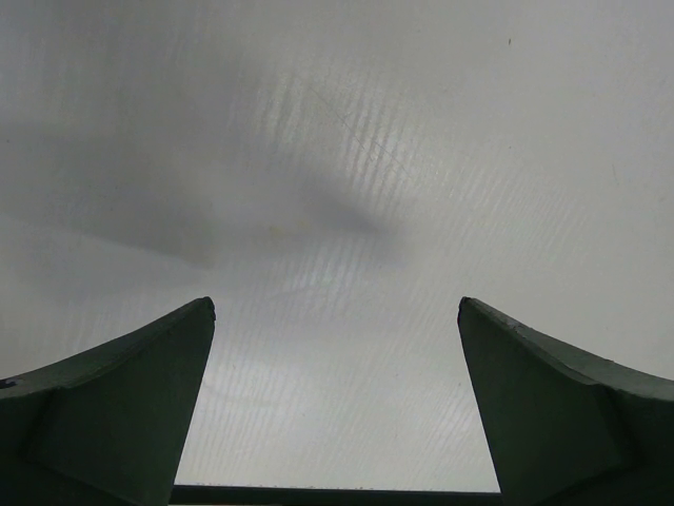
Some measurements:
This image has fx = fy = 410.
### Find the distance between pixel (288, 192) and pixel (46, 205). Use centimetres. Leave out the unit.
8.1

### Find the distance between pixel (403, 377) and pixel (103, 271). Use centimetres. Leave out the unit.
14.4

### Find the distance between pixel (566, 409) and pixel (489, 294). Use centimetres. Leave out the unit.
12.6

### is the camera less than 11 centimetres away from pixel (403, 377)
nope

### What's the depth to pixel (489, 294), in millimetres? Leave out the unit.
201

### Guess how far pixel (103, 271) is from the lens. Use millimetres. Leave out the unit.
151

